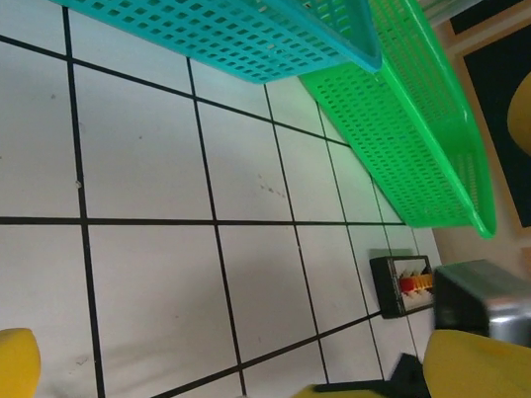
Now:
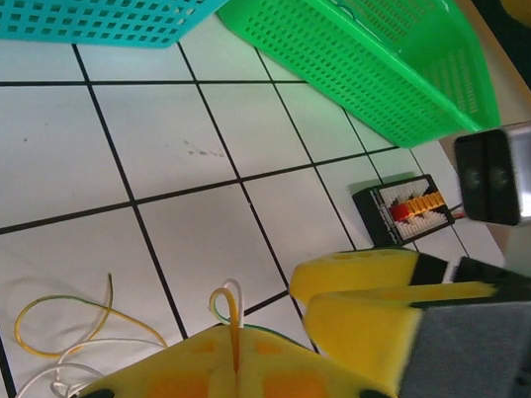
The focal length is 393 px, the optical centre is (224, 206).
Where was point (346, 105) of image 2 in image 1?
[377, 176]
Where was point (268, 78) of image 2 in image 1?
[323, 134]
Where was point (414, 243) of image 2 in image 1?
[410, 318]
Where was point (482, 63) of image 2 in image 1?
[486, 172]
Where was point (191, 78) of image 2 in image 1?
[269, 117]
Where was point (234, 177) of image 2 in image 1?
[290, 219]
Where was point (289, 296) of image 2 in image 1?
[317, 343]
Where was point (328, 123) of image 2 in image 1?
[360, 189]
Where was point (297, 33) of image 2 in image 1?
[363, 104]
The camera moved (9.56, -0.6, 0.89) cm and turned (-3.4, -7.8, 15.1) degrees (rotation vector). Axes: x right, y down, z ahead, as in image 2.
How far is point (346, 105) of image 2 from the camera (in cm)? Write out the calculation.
Same point in image 1: (377, 176)
Lens distortion: small
With the camera's turn undone = (377, 176) rotated by (3.4, 7.8, -15.1) degrees = (426, 101)
Parallax in x = 426 - 346 = 80 px
Pixels from centre = 426 - 224 = 202 px
Depth = (focal length × move right - pixels from centre × move ahead) / parallax = (393 × 9.56 - 202 × 0.89) / 80 = (3757.08 - 179.78) / 80 = 3577.3 / 80 = 44.7 cm
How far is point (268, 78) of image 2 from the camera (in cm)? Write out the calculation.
Same point in image 1: (323, 134)
Lens distortion: small
With the camera's turn undone = (323, 134) rotated by (3.4, 7.8, -15.1) degrees = (357, 74)
Parallax in x = 357 - 268 = 89 px
Pixels from centre = 357 - 224 = 133 px
Depth = (focal length × move right - pixels from centre × move ahead) / parallax = (393 × 9.56 - 133 × 0.89) / 89 = (3757.08 - 118.37) / 89 = 3638.71 / 89 = 40.9 cm
